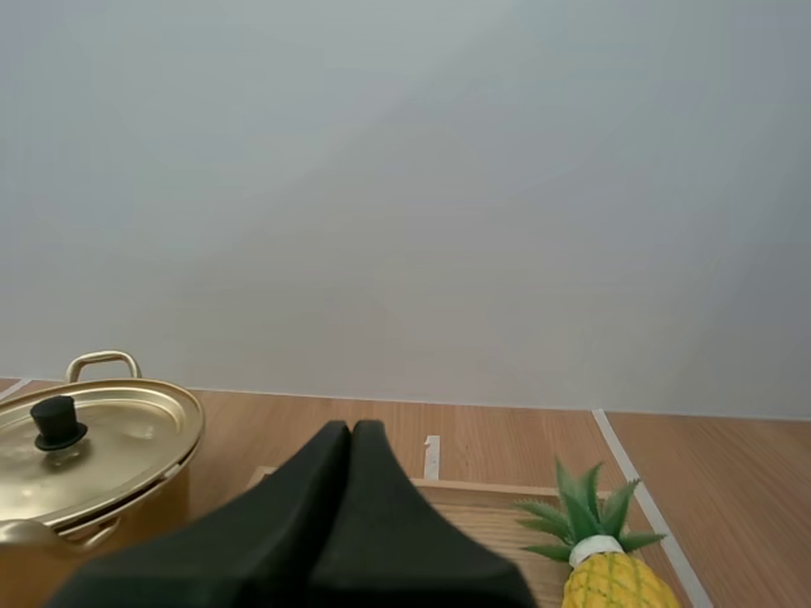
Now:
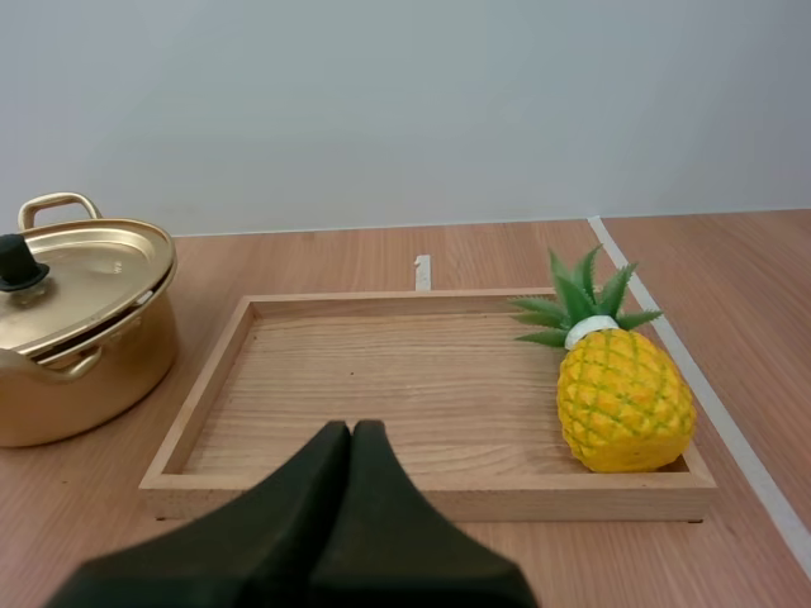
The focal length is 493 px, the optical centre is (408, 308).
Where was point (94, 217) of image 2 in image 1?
[135, 376]
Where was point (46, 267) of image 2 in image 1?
[84, 428]
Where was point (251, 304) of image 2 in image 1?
[265, 476]
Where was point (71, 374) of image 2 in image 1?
[86, 546]
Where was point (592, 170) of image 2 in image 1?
[596, 368]
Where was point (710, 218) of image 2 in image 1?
[710, 422]
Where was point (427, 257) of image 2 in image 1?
[437, 438]
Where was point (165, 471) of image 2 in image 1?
out of view
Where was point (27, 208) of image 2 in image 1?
[76, 363]
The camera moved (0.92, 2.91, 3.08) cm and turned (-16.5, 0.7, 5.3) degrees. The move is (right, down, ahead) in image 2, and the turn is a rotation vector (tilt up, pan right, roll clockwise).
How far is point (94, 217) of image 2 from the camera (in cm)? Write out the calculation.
Same point in image 1: (135, 376)
Lens distortion: small
Without the rotation = (135, 376) rotated by (16.5, -0.7, -5.3) degrees = (129, 259)
Shift in y = 259 - 217 = 42 px
Pixels from centre = 259 - 308 = -49 px
Depth = (focal length * move down - pixels from centre * move ahead) / shift = (493 * 2.91 - (-49) * 3.08) / 42 = (1434.63 - (-150.92)) / 42 = 1585.55 / 42 = 37.8 cm
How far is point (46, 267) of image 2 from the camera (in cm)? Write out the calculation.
Same point in image 1: (84, 428)
Lens distortion: small
Without the rotation = (84, 428) rotated by (16.5, -0.7, -5.3) degrees = (93, 313)
Shift in x = 93 - 46 = 47 px
Pixels from centre = 93 - 408 = -315 px
Depth = (focal length * move right - pixels from centre * move ahead) / shift = (493 * 0.92 - (-315) * 3.08) / 47 = (453.56 - (-970.2)) / 47 = 1423.76 / 47 = 30.3 cm
